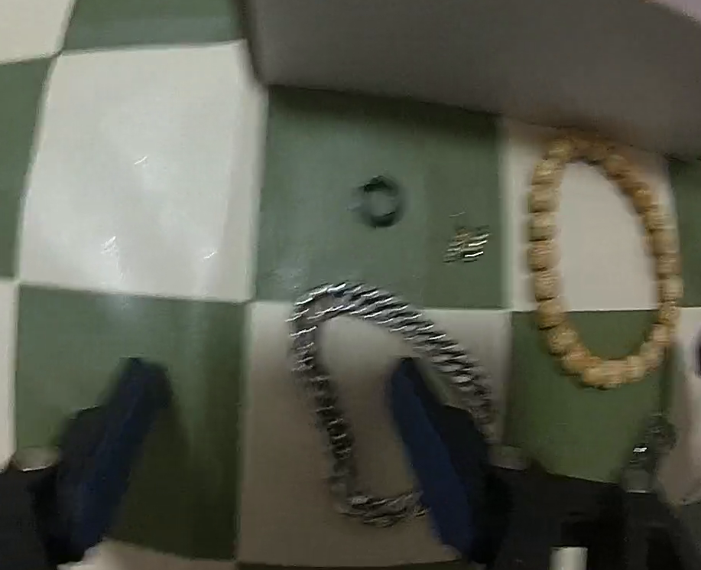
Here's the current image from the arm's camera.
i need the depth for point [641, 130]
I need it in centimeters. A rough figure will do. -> 14 centimeters
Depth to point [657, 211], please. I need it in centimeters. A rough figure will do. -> 15 centimeters
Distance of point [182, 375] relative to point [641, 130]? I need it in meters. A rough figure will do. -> 0.17 meters
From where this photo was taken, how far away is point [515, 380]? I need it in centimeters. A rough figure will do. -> 14 centimeters
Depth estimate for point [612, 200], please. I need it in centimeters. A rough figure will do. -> 15 centimeters
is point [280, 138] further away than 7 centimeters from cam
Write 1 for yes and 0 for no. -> 1
